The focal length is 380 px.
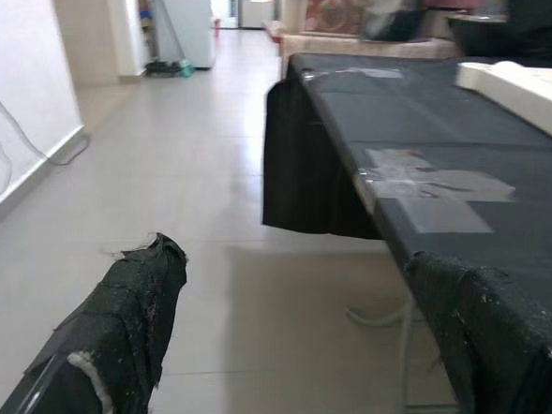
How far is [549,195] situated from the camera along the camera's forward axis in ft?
1.033

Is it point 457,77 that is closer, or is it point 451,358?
point 451,358

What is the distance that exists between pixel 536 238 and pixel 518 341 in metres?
0.239

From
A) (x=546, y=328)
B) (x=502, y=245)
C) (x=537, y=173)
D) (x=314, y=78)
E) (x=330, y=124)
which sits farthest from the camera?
(x=314, y=78)

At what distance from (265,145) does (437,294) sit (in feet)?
2.987

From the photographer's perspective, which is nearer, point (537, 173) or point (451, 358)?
point (451, 358)

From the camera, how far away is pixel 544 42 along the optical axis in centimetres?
85.4

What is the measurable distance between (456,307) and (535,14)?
1057 millimetres

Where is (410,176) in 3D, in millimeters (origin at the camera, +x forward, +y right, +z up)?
(333, 118, 27)

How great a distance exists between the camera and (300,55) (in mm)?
833

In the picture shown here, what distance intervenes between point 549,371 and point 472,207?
0.840 feet

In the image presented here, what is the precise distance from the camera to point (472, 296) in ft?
0.246

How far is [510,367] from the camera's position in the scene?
0.211 ft

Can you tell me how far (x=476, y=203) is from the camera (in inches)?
11.60

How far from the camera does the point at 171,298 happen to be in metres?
0.089

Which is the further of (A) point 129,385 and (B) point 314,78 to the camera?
(B) point 314,78

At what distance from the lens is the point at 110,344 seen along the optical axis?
64 mm

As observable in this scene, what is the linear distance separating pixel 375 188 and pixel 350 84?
353 millimetres

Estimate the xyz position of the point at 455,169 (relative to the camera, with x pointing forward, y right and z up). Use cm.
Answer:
(35.0, 16.7, 3.5)

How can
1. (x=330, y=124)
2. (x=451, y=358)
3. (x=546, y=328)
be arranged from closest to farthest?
(x=546, y=328), (x=451, y=358), (x=330, y=124)

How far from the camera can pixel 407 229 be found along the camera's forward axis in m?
0.262

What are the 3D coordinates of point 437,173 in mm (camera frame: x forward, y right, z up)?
(340, 145, 30)

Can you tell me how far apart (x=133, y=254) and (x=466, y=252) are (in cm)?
21.8
